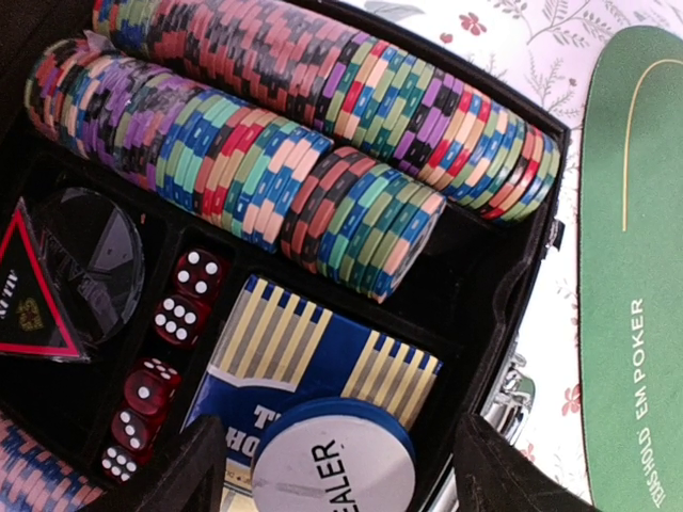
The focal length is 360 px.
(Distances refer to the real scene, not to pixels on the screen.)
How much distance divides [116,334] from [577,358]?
19.7 centimetres

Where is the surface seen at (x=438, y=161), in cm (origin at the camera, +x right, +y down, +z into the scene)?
(3.1, -2.8, 10.7)

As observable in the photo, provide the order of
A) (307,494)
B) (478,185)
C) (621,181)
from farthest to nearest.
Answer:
(621,181) → (478,185) → (307,494)

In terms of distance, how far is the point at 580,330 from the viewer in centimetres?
14.4

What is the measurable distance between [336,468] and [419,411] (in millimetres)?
32

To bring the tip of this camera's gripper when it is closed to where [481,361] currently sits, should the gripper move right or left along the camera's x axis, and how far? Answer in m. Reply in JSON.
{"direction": "right", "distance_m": 0.043}

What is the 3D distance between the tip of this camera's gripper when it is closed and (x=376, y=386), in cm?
1.8

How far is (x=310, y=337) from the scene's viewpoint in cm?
10.2

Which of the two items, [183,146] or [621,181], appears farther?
[621,181]

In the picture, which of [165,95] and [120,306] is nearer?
[165,95]

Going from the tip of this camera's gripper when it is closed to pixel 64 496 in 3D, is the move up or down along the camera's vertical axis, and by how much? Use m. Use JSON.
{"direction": "down", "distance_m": 0.031}

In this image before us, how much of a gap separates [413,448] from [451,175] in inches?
3.32

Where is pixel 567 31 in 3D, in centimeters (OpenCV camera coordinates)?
(14.7, -14.1, 17.2)

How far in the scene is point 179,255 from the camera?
0.110 metres

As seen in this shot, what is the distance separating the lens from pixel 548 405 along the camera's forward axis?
0.139m

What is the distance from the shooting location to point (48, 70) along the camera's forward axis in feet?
0.280

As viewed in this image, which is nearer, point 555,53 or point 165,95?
point 165,95

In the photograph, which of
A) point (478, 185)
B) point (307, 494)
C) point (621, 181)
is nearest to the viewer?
point (307, 494)

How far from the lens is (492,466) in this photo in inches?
2.61

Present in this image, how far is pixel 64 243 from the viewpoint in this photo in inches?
4.34

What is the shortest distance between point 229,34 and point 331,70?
3.5 centimetres

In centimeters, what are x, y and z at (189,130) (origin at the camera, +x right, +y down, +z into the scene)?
(-4.0, -3.3, 8.9)

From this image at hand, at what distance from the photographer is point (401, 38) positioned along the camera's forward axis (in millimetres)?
116

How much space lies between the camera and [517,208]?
10.9 centimetres

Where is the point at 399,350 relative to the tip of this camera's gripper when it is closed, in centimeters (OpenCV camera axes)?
(1.8, -2.2, 1.0)

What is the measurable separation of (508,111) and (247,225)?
91 millimetres

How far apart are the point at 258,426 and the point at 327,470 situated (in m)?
0.025
